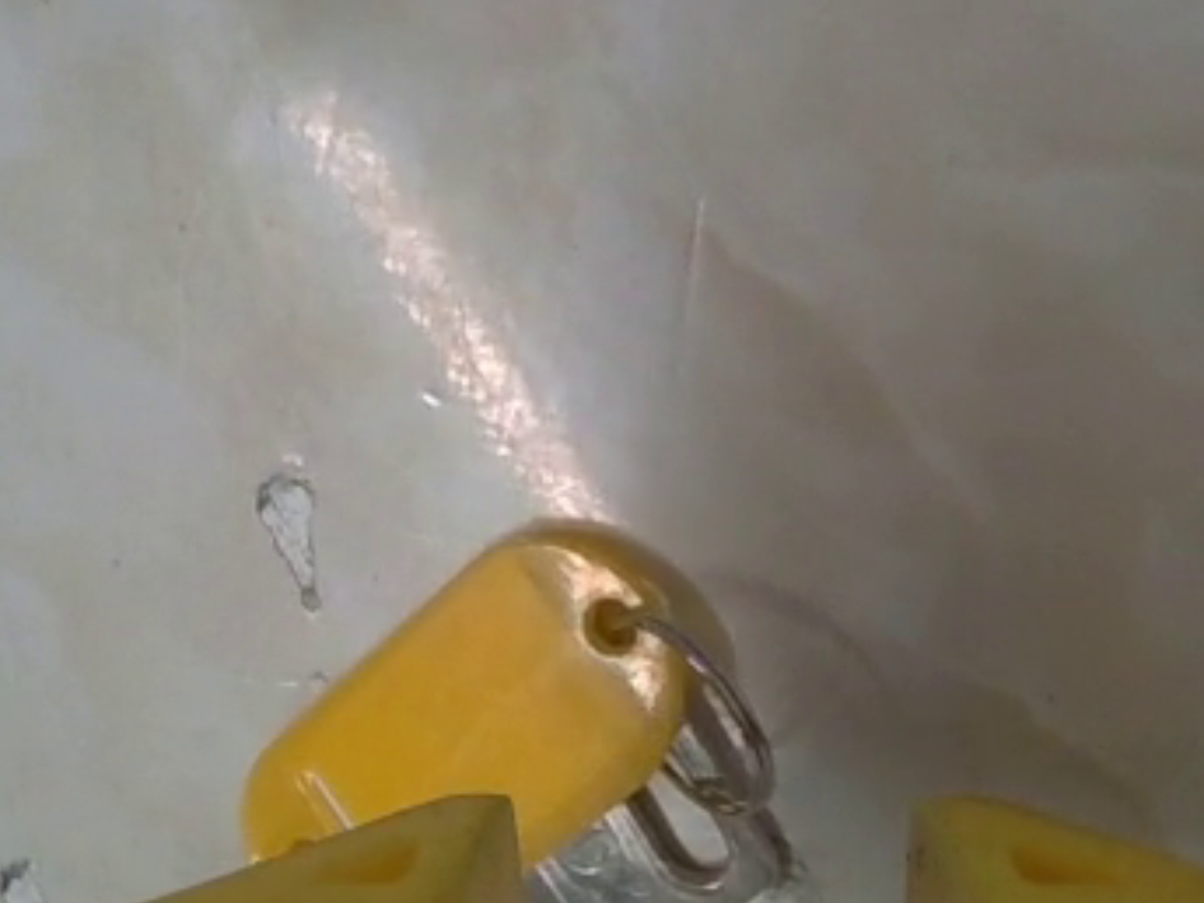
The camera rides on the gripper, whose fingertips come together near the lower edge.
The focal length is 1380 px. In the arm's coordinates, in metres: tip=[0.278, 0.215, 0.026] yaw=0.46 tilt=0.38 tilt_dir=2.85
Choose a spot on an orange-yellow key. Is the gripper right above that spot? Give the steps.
Orange-yellow key: pixel (481, 701)
Going straight down, the gripper lands at: (772, 752)
Gap right in the picture ≈ -0.022 m
Gap up in the picture ≈ 0.004 m
Picture right, in the arm's axes = (cos(yaw), sin(yaw)) = (cos(0.46), sin(0.46)) = (0.896, 0.444)
Picture up, in the arm's axes = (-sin(yaw), cos(yaw)) = (-0.444, 0.896)
Move = gap right × picture right + gap up × picture up = -0.022 × (0.896, 0.444) + 0.004 × (-0.444, 0.896) = (-0.021, -0.006) m
Goal = tip + move = (0.278, 0.215) + (-0.021, -0.006) = (0.257, 0.209) m
Length of the move = √((-0.021)² + (-0.006)²) = 0.022 m
Lined up (within 0.02 m)? 0.022 ≥ 0.02, so no
